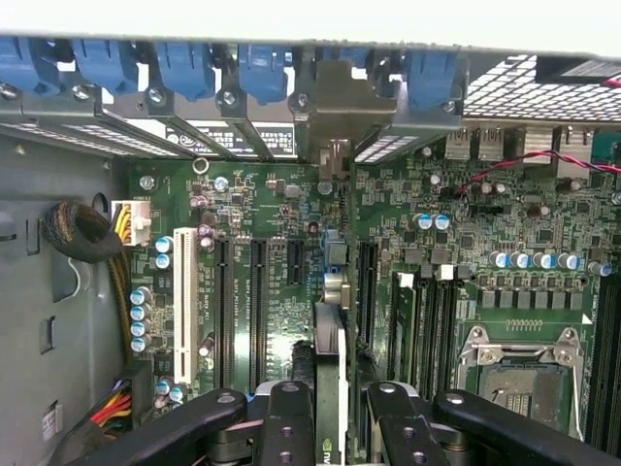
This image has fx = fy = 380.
Input: Quick one: the point at (212, 195) or the point at (63, 296), which is farther out from the camera?
Options: the point at (63, 296) | the point at (212, 195)
Output: the point at (212, 195)
Input: From where the camera stands, is the point at (133, 39) or the point at (435, 230) closer?
Options: the point at (133, 39) | the point at (435, 230)
Output: the point at (133, 39)
Input: How far away from the viewer does the point at (47, 419) sit?
Options: 28.6 cm | 9.1 cm | 5.2 cm | 16.2 cm
Output: 16.2 cm
Input: Find the distance between the point at (425, 252) and the camera.
Options: 21.9 cm | 11.1 cm
Output: 21.9 cm
Input: Where along the depth axis is the point at (377, 216), counting from the camera?
Options: 21.7 cm | 43.0 cm
Output: 21.7 cm
Input: distance the point at (425, 252) and the point at (435, 230)
Output: 1.4 cm
Input: How far off is the point at (212, 195) from the point at (47, 419)?
Options: 24.1 cm | 84.8 cm | 12.8 cm | 45.2 cm
Output: 12.8 cm
